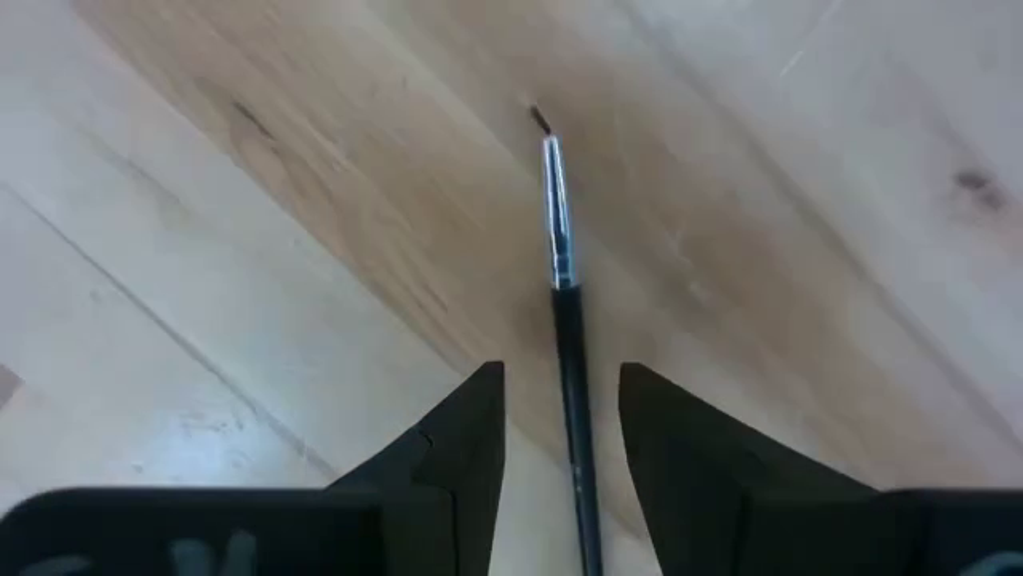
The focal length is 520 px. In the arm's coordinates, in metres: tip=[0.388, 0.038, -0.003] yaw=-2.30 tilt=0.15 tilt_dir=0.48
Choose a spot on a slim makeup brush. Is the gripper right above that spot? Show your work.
Slim makeup brush: at (561, 272)
Going straight down, the gripper lands at: (563, 371)
Offset right in the picture ~ -0.001 m
Offset up in the picture ~ 0.022 m
Picture right, in the arm's axes = (cos(yaw), sin(yaw)) = (cos(-2.30), sin(-2.30)) = (-0.666, -0.746)
Picture up, in the arm's axes = (-sin(yaw), cos(yaw)) = (0.746, -0.666)
Move = offset right * picture right + offset up * picture up = -0.001 * (-0.666, -0.746) + 0.022 * (0.746, -0.666) = (0.017, -0.014) m
Goal = tip + move = (0.388, 0.038) + (0.017, -0.014) = (0.405, 0.024) m
Distance to move = sqrt(0.017**2 + (-0.014)**2) = 0.022 m
Lined up (within 0.02 m)? 0.022 >= 0.02, so no
